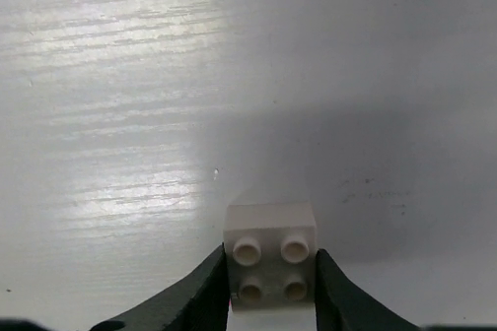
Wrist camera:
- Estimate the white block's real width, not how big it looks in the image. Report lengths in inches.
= 1.2
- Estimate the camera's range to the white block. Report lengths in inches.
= 5.1
